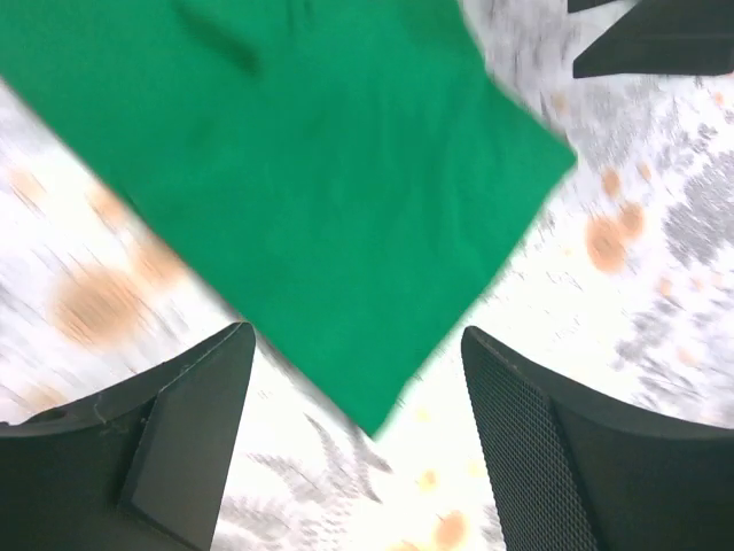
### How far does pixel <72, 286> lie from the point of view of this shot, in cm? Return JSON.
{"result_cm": 22.1}

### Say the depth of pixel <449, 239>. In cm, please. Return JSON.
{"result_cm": 28.3}

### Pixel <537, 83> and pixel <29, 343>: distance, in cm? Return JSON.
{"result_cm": 37.9}

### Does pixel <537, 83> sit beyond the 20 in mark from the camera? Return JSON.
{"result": false}

